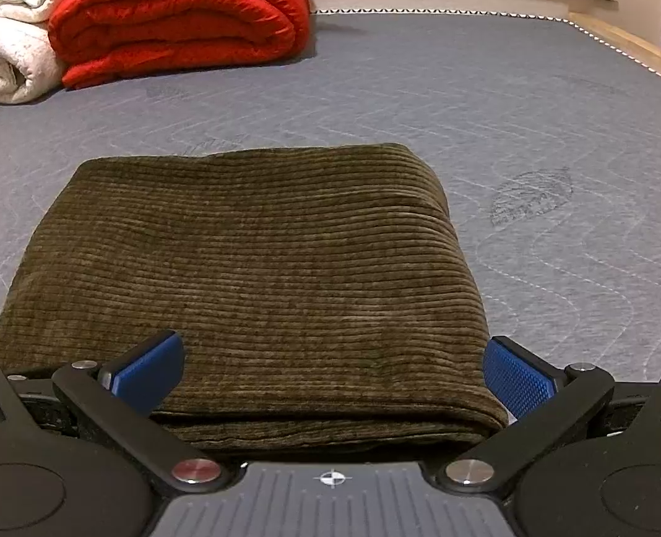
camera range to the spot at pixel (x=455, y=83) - 0.74 metres.
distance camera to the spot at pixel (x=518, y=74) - 0.78 metres.
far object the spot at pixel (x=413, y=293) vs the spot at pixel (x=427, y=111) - The spot at pixel (x=427, y=111).
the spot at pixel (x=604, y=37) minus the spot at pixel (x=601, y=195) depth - 0.59 metres.
